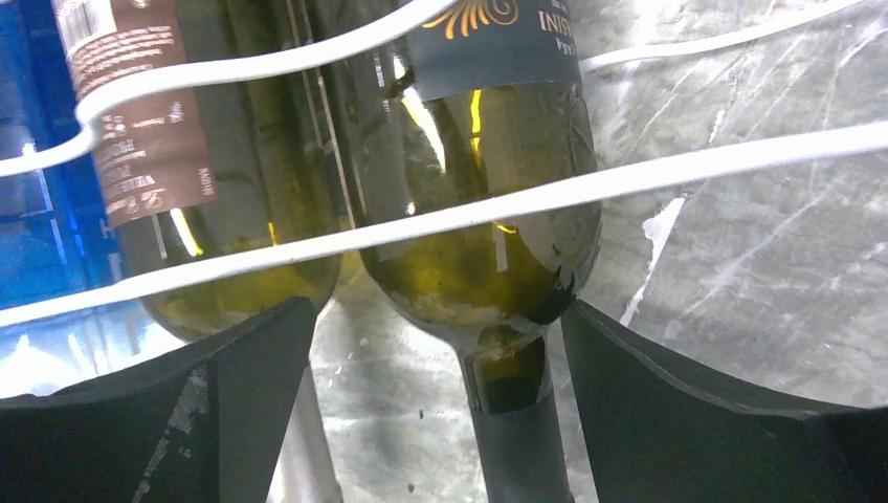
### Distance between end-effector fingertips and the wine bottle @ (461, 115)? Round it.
Approximately 7 centimetres.

